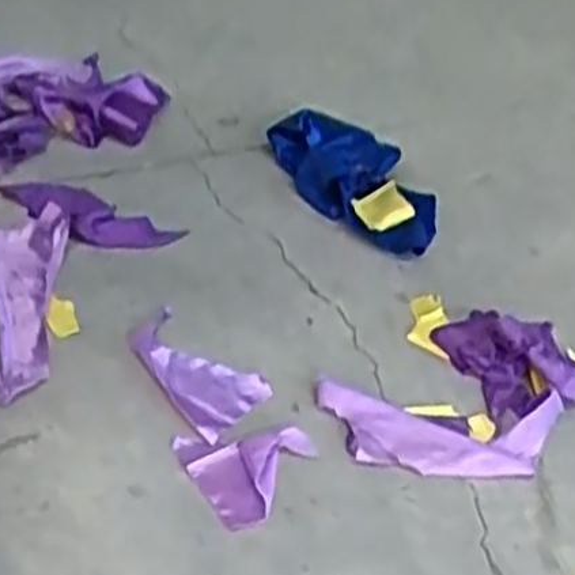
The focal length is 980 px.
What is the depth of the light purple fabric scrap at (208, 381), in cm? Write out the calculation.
Opposite edges: (152, 318), (240, 418)
Actual span ≈ 16.8 cm
Span in pixels = √((240 - 152)² + (418 - 318)²) = 133 px
Distance = focal length × actual span / span in pixels = 980 × 16.8 / 133 = 123.8 cm
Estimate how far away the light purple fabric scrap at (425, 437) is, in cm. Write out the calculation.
Opposite edges: (315, 398), (563, 410)
Actual span ≈ 30.1 cm
Span in pixels = √((563 - 315)² + (410 - 398)²) = 248 px
Distance = focal length × actual span / span in pixels = 980 × 30.1 / 248 = 118.9 cm
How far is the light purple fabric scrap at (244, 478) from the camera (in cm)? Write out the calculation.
Opposite edges: (172, 448), (315, 449)
Actual span ≈ 16.3 cm
Span in pixels = √((315 - 172)² + (449 - 448)²) = 143 px
Distance = focal length × actual span / span in pixels = 980 × 16.3 / 143 = 111.7 cm
